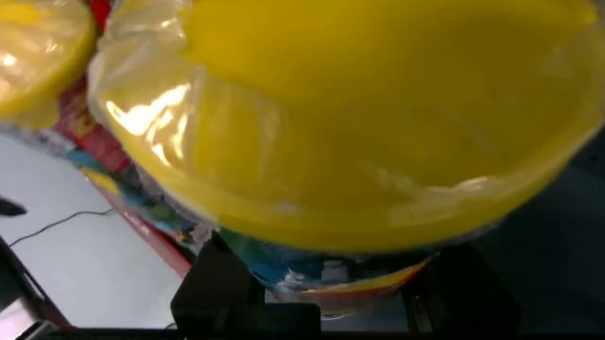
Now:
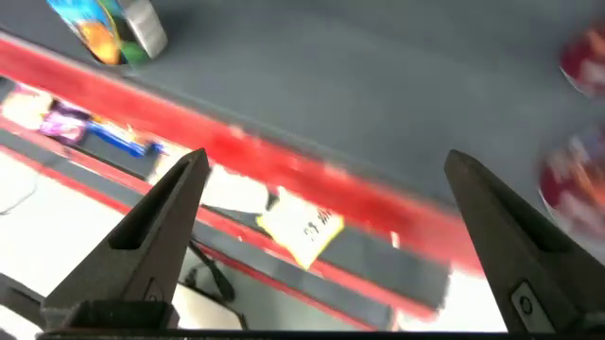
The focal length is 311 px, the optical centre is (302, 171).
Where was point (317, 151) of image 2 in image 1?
out of view
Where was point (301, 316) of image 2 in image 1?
out of view
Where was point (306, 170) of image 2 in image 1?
out of view
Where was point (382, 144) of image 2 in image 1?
out of view
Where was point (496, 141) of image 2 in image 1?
out of view
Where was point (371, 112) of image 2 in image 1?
out of view
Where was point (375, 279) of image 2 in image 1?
out of view
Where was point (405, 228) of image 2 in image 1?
out of view
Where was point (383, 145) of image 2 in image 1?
out of view
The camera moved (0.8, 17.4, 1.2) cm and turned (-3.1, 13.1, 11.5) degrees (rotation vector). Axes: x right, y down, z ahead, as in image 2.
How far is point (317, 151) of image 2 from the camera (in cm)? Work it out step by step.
Match in image 1: out of view, so can't triangulate
Depth by eye ~ 21.9 cm
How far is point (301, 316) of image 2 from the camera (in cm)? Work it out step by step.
Match in image 1: out of view, so can't triangulate
Depth by eye ~ 100.0 cm
